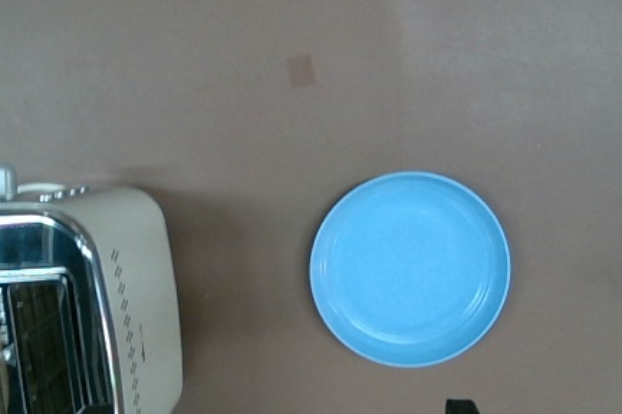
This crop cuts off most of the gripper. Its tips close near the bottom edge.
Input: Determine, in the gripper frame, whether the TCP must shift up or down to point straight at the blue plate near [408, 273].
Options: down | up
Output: down
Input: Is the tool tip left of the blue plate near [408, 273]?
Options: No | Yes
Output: Yes
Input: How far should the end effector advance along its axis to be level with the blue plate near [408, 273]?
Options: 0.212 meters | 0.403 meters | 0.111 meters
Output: 0.403 meters
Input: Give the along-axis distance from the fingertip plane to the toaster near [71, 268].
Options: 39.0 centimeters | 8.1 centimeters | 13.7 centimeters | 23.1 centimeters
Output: 23.1 centimeters
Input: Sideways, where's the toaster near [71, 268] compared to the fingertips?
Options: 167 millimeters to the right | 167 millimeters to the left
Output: 167 millimeters to the left
